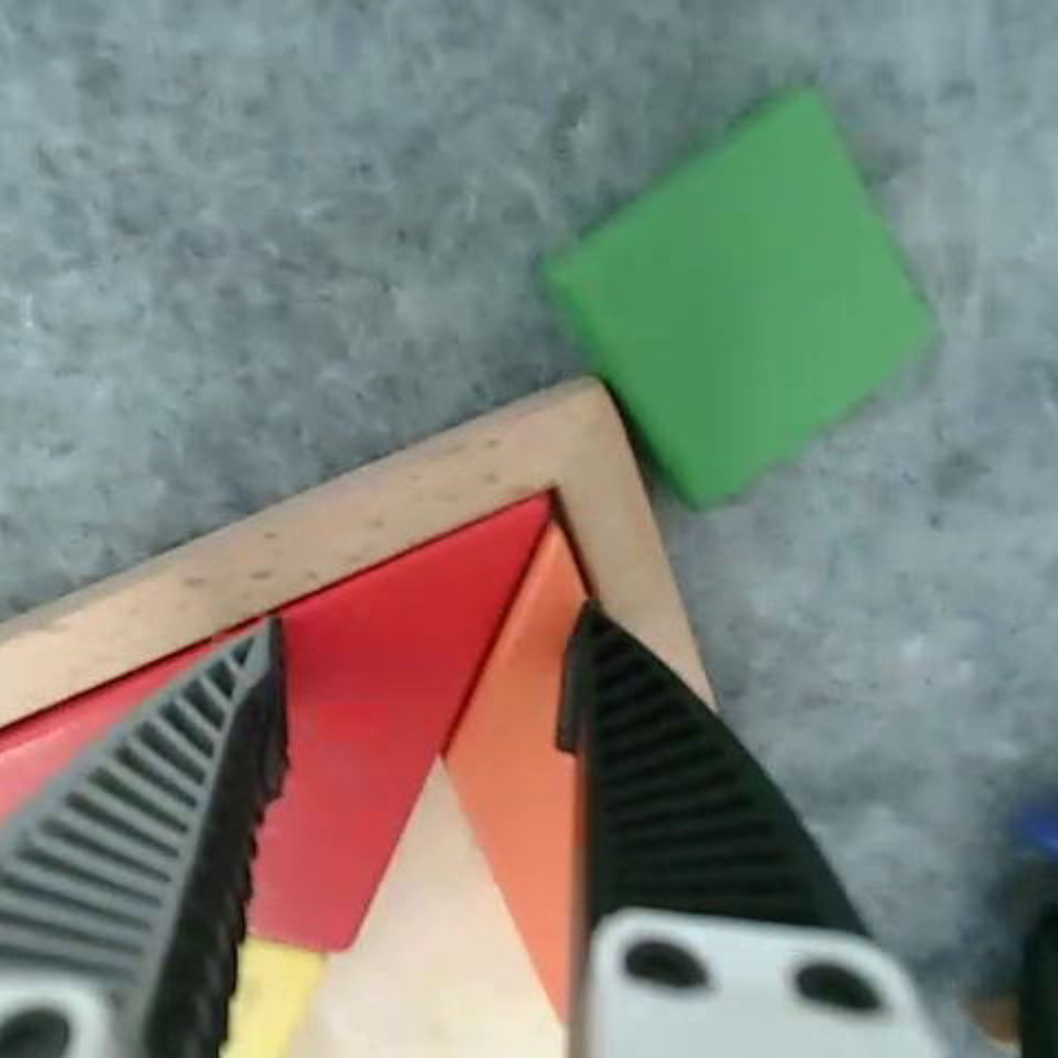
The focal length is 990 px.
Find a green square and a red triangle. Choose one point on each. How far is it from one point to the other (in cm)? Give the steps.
Green square: pixel (741, 285), depth ~ 11.6 cm
Red triangle: pixel (389, 706), depth ~ 12.8 cm
Offset in the image plane ~ 6.5 cm
Depth offset = 12.8 - 11.6 = 1.2 cm
Distance = sqrt(offset in the image plane**2 + depth offset**2) = sqrt(6.5**2 + 1.2**2) = 6.6 cm
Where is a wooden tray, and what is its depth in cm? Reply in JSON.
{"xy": [344, 516], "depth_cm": 12.1}
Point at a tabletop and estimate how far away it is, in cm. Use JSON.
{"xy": [14, 267], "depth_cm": 11.2}
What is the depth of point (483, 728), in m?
0.13
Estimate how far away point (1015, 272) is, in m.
0.12
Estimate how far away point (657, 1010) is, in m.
0.07
